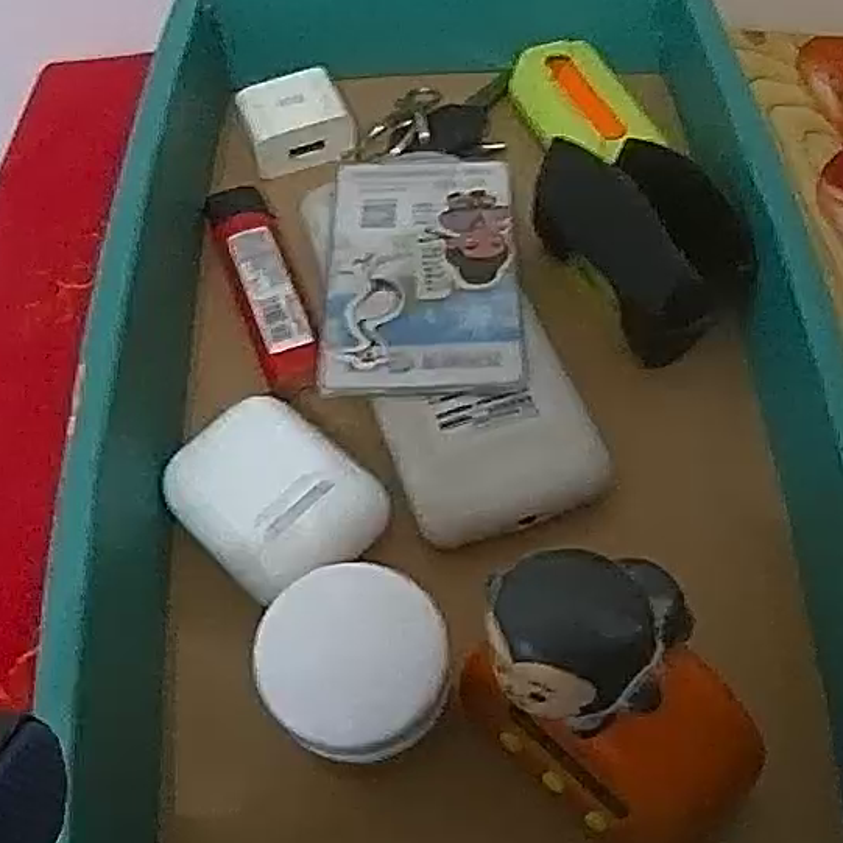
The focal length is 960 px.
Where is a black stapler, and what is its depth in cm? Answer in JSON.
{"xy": [645, 236], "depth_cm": 25.7}
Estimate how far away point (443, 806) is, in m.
0.22
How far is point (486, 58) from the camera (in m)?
0.36
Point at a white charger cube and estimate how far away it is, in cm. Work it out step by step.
Pixel: (287, 117)
Edge pixels: (248, 139), (348, 108)
Span in the image = √((348 - 248)² + (139 - 108)²) = 105 px
Real span ≈ 3.7 cm
Distance = focal length · real span / span in the image = 960 · 3.7 / 105 = 33.8 cm
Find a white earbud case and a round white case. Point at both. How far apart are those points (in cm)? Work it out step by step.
White earbud case: at (270, 493), depth ≈ 24.3 cm
Round white case: at (349, 666), depth ≈ 19.6 cm
Difference in the image plane ≈ 4.2 cm
Depth difference = 24.3 - 19.6 = 4.7 cm
Straight-line distance = √(difference in the image plane² + depth difference²) = √(4.2² + 4.7²) = 6.3 cm
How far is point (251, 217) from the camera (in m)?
0.30
